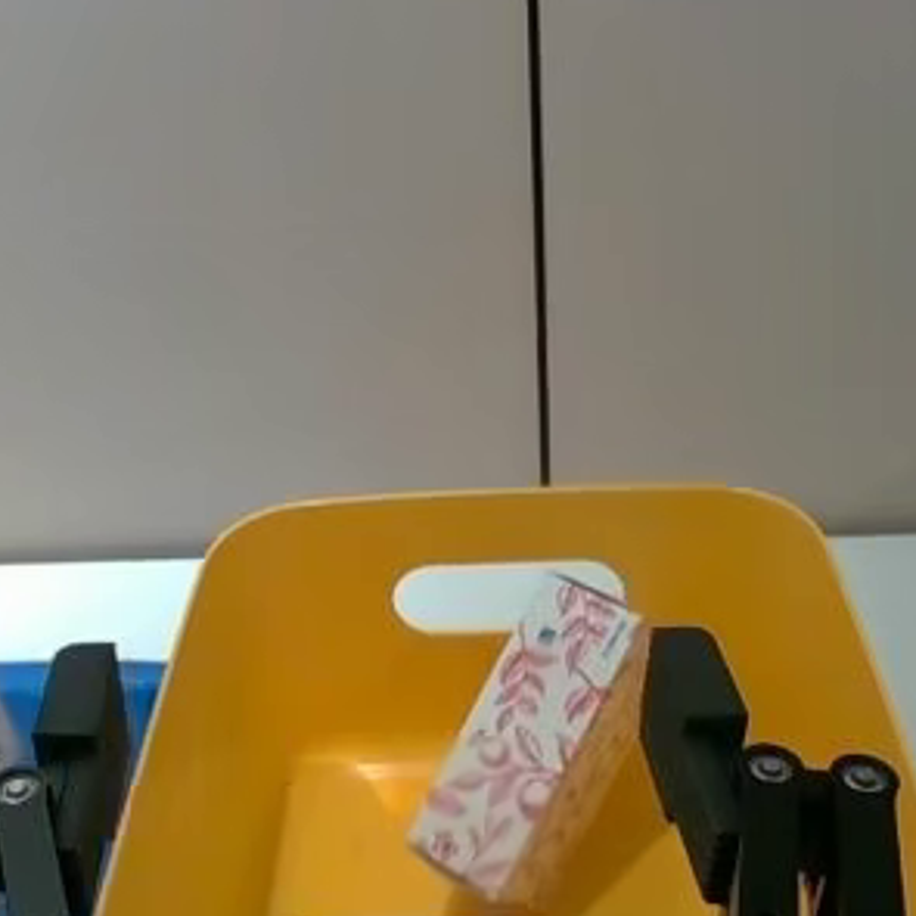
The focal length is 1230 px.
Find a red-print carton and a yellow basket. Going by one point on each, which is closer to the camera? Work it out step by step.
Red-print carton: pixel (554, 725), depth ≈ 37.6 cm
Yellow basket: pixel (312, 709), depth ≈ 46.6 cm
Compare the depths: 37.6 < 46.6
Answer: red-print carton
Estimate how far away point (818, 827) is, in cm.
15.3
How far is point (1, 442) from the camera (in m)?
0.577
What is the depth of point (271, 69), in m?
0.458
